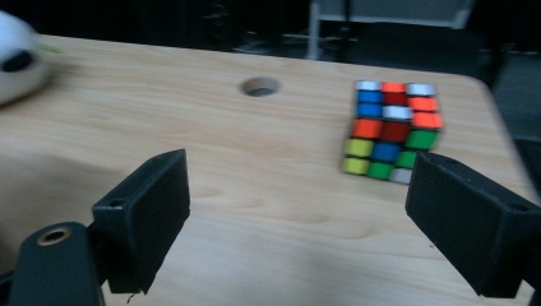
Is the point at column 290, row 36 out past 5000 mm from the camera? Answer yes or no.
no

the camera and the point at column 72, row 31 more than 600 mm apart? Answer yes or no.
yes

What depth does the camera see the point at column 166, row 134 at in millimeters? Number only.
277

